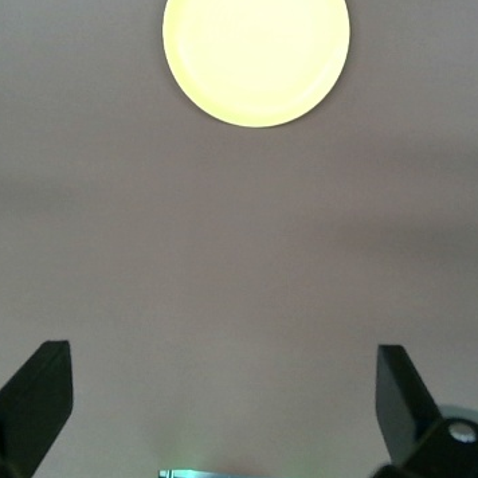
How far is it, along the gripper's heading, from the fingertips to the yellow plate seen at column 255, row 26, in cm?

37.9cm

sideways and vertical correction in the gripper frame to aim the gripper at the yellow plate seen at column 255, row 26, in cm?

right by 0.6cm / up by 16.0cm

